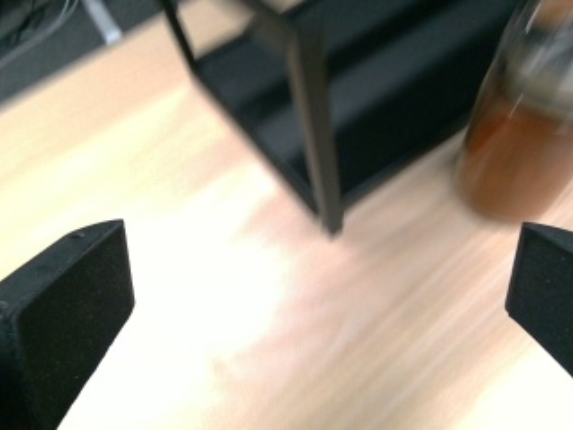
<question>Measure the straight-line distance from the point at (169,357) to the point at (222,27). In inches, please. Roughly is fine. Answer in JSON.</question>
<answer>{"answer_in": 12}</answer>
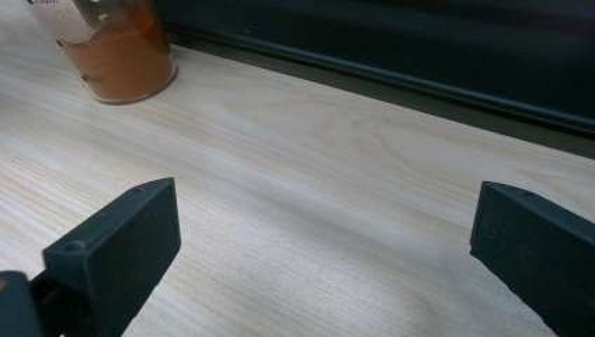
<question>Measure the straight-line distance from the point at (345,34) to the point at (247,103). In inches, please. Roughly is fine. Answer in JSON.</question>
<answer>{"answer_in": 4}</answer>
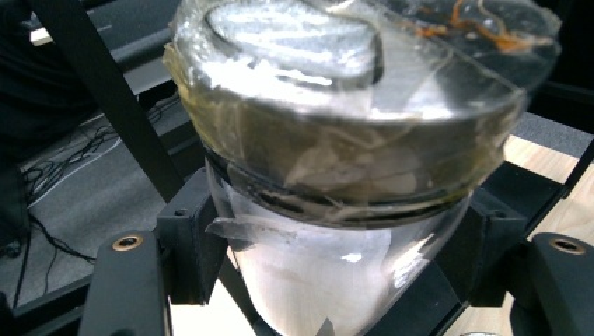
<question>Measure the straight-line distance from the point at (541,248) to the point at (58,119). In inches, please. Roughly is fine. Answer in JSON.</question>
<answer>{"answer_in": 85}</answer>
